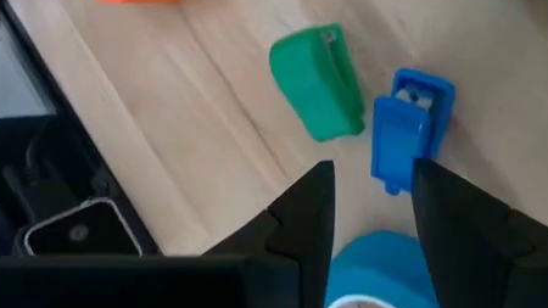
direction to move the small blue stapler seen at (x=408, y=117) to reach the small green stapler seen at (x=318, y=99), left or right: left
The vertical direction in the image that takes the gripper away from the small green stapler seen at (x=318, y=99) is down.
